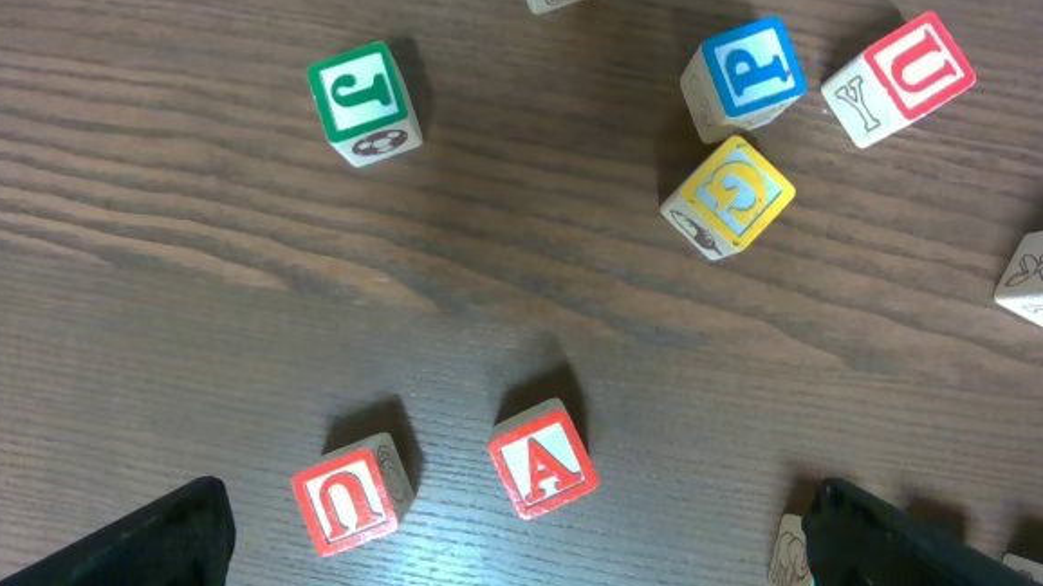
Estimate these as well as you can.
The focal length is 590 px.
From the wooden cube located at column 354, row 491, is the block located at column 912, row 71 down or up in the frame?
Up

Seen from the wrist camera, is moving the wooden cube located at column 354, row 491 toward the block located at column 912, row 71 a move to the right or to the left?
Right

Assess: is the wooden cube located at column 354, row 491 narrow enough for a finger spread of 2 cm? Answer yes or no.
No

